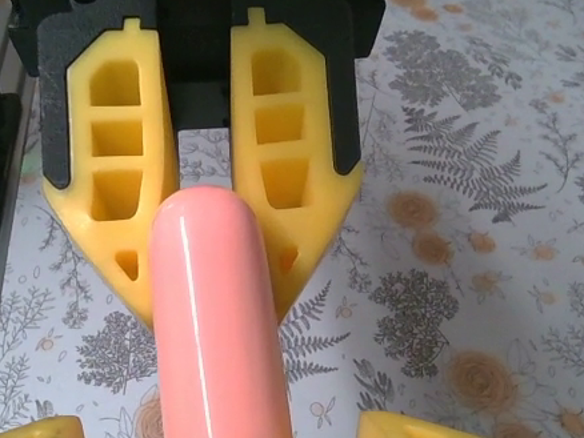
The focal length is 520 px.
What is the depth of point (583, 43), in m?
0.57
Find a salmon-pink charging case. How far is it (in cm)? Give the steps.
Position in the image: (220, 368)
Opposite edges: (159, 364), (281, 348)
Span in pixels = sqrt((281 - 159)**2 + (364 - 348)**2) = 123 px
Physical span ~ 2.0 cm
Distance from the camera = focal length * physical span / span in pixels = 520 * 2.0 / 123 = 8.5 cm
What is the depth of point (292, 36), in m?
0.11
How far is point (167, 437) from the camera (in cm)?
8.2
